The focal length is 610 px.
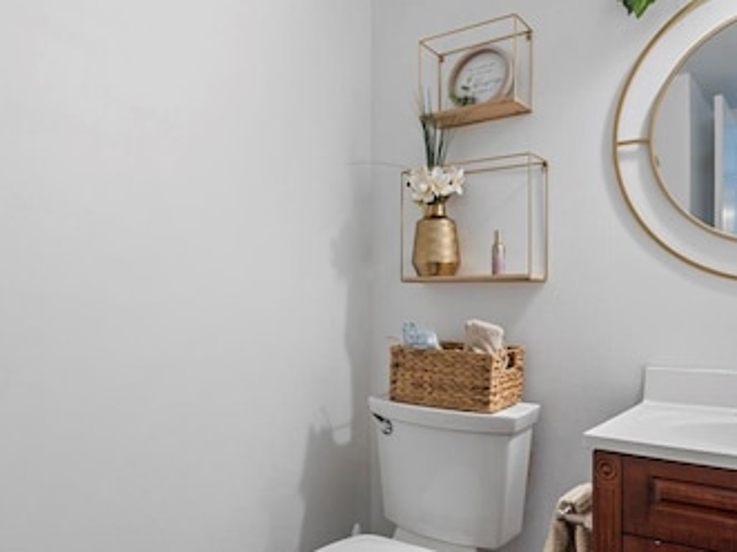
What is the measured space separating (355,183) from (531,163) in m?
0.61

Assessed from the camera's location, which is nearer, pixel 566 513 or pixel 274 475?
pixel 566 513

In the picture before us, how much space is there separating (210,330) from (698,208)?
51.3 inches

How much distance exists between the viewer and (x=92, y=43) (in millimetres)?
1416

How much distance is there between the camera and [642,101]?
161 centimetres

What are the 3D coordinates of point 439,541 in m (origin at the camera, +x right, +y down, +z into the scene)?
(0.20, 0.74, 1.63)

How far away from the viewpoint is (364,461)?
6.87 feet

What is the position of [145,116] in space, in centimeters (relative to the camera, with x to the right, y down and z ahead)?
(-53, -37, 151)

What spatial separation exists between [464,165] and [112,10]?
3.41 ft

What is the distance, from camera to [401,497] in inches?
66.7

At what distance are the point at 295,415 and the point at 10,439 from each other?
79cm

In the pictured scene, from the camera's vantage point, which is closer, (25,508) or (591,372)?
(25,508)

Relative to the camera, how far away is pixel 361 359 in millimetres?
2104

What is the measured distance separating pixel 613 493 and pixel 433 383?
2.09 ft

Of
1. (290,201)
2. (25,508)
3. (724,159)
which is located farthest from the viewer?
(290,201)

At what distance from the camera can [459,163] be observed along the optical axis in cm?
196

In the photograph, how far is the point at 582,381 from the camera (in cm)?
166

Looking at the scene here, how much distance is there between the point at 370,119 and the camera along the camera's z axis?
2.18 meters

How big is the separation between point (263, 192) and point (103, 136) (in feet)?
1.55

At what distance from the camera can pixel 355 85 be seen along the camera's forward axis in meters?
2.13

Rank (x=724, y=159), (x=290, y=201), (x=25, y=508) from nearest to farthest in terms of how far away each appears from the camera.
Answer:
(x=25, y=508) → (x=724, y=159) → (x=290, y=201)

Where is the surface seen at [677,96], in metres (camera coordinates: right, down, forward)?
(0.81, -0.46, 1.57)
